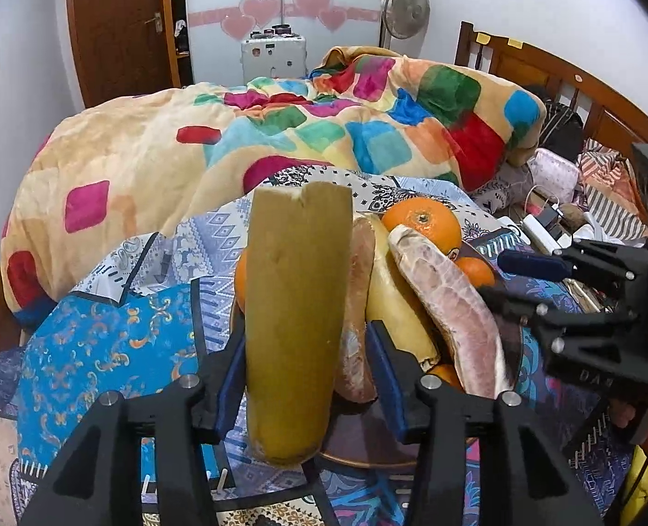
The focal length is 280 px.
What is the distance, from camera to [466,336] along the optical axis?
0.414ft

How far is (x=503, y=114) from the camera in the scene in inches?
16.94

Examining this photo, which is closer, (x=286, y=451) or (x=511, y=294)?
(x=286, y=451)

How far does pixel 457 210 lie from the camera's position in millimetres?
268

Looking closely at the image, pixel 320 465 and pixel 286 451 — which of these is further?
pixel 320 465

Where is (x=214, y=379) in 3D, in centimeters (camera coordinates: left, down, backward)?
(3.4, 3.7, -7.8)

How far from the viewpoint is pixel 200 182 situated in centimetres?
36.1

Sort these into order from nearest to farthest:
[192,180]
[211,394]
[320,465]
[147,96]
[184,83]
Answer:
[211,394], [320,465], [192,180], [147,96], [184,83]

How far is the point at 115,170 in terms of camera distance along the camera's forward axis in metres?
0.348

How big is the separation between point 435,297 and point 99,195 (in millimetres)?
453

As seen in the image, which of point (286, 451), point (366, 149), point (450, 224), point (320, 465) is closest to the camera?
point (286, 451)

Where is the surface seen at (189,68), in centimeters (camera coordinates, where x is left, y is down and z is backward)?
(85.6, -125.7, -135.0)

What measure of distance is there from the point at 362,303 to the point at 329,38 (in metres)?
2.064

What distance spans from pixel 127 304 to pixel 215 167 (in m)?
0.225

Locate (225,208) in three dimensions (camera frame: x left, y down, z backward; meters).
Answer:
(0.120, -0.067, -0.328)

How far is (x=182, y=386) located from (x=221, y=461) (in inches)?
3.63

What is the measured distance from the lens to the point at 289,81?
0.838 metres

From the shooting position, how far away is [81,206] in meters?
0.309

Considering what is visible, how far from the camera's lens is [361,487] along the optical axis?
11.5 cm

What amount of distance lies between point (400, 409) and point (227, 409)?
50 millimetres

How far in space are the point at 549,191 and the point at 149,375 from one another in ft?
3.317

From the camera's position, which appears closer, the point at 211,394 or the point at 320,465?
the point at 211,394

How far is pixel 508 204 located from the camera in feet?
1.926
